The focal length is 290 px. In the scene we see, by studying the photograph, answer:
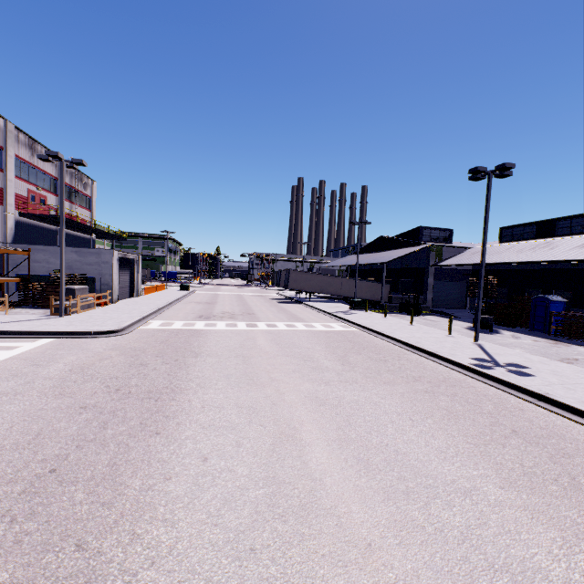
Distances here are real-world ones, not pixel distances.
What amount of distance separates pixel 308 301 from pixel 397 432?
3275cm

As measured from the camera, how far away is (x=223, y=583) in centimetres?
339

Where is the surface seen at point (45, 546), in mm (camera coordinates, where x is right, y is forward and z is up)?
(-3160, 3738, -3253)

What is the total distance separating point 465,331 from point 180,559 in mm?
23047

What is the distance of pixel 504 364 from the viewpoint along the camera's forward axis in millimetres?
12539

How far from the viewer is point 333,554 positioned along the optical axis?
382 centimetres

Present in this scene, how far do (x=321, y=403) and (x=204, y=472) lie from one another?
3931 millimetres

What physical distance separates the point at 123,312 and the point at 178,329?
7.04 metres

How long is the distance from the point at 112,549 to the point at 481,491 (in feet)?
19.0

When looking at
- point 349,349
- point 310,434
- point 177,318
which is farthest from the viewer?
point 177,318

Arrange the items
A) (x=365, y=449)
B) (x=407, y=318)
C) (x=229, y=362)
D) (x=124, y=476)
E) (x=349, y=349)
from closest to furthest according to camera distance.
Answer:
(x=124, y=476) < (x=365, y=449) < (x=229, y=362) < (x=349, y=349) < (x=407, y=318)

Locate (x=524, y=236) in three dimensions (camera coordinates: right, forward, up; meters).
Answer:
(26.42, 33.22, 6.28)

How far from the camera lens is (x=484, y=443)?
6.66 m

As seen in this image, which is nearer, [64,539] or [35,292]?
[64,539]

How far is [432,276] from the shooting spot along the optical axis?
34906 mm

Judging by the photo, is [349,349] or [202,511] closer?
[202,511]

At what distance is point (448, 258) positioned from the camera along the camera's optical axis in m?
34.8

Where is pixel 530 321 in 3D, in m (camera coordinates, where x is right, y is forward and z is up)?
(19.28, 23.59, -2.40)

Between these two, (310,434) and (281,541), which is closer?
(281,541)

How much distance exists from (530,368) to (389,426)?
9.01 meters

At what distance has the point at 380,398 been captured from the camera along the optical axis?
8.95 meters

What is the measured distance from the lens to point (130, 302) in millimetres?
28469

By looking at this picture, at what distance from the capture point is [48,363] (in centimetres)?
1059
